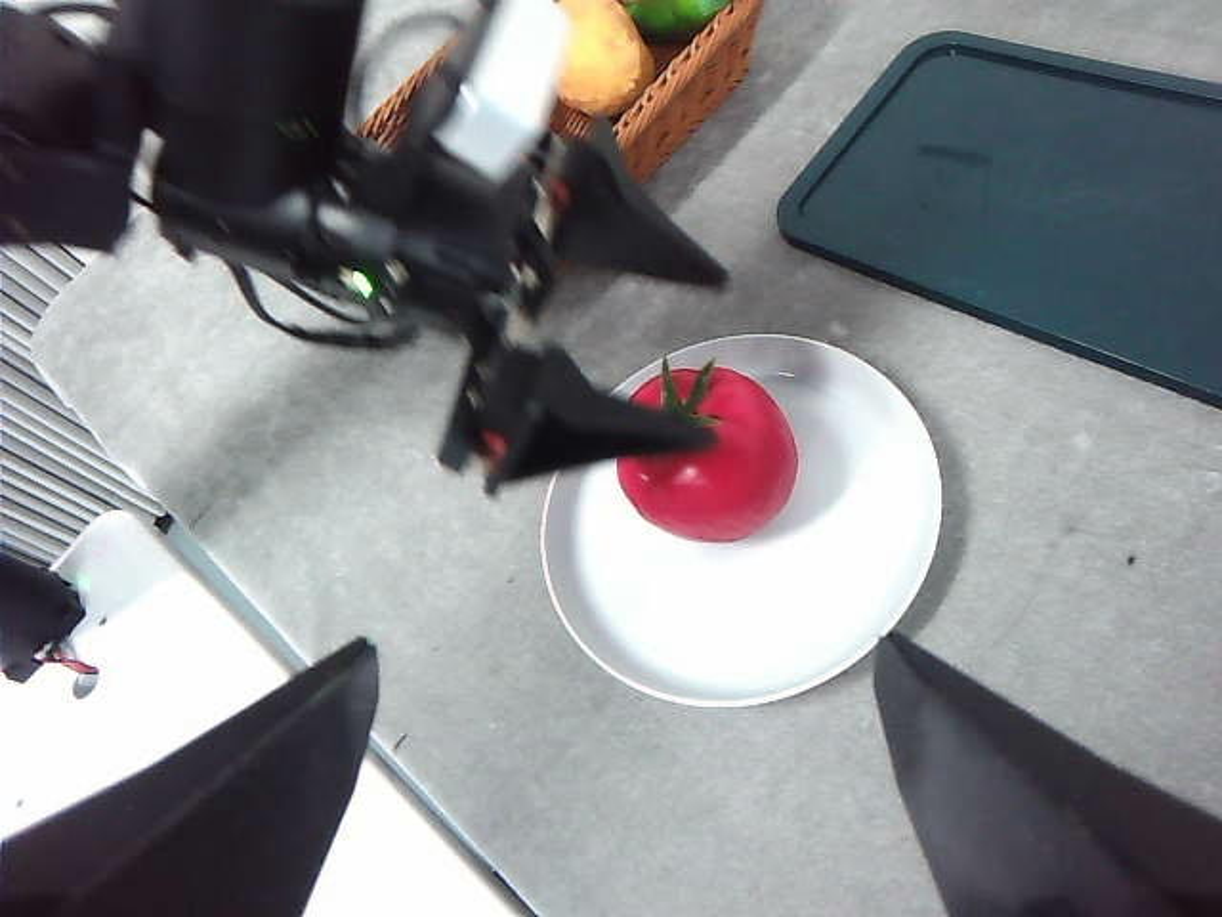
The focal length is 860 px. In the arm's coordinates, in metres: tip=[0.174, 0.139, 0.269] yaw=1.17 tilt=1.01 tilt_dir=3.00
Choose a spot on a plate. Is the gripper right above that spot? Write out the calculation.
Plate: pixel (841, 575)
Where the gripper would land: (882, 893)
Offset right in the picture ~ 0.004 m
Offset up in the picture ~ 0.121 m
Picture right, in the arm's axes = (cos(yaw), sin(yaw)) = (cos(1.17), sin(1.17)) = (0.390, 0.921)
Picture up, in the arm's axes = (-sin(yaw), cos(yaw)) = (-0.921, 0.390)
Move = offset right * picture right + offset up * picture up = 0.004 * (0.390, 0.921) + 0.121 * (-0.921, 0.390) = (-0.110, 0.051) m
New position = tip + move = (0.174, 0.139) + (-0.110, 0.051) = (0.064, 0.190) m
Length of the move = sqrt((-0.110)**2 + 0.051**2) = 0.121 m
Lined up (within 0.02 m)? 0.121 >= 0.02, so no
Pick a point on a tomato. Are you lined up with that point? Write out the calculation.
Tomato: pixel (711, 461)
Where the gripper would land: (882, 893)
Offset right in the picture ~ -0.033 m
Offset up in the picture ~ 0.150 m
Picture right, in the arm's axes = (cos(yaw), sin(yaw)) = (cos(1.17), sin(1.17)) = (0.390, 0.921)
Picture up, in the arm's axes = (-sin(yaw), cos(yaw)) = (-0.921, 0.390)
Move = offset right * picture right + offset up * picture up = -0.033 * (0.390, 0.921) + 0.150 * (-0.921, 0.390) = (-0.151, 0.028) m
New position = tip + move = (0.174, 0.139) + (-0.151, 0.028) = (0.023, 0.167) m
Length of the move = sqrt((-0.151)**2 + 0.028**2) = 0.154 m
Lined up (within 0.02 m)? 0.154 >= 0.02, so no
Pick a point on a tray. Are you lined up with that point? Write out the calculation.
Tray: pixel (1041, 191)
Where the gripper would land: (882, 893)
Offset right in the picture ~ 0.128 m
Offset up in the picture ~ 0.304 m
Picture right, in the arm's axes = (cos(yaw), sin(yaw)) = (cos(1.17), sin(1.17)) = (0.390, 0.921)
Picture up, in the arm's axes = (-sin(yaw), cos(yaw)) = (-0.921, 0.390)
Move = offset right * picture right + offset up * picture up = 0.128 * (0.390, 0.921) + 0.304 * (-0.921, 0.390) = (-0.230, 0.236) m
New position = tip + move = (0.174, 0.139) + (-0.230, 0.236) = (-0.056, 0.375) m
Length of the move = sqrt((-0.230)**2 + 0.236**2) = 0.330 m
Lined up (within 0.02 m)? 0.330 >= 0.02, so no
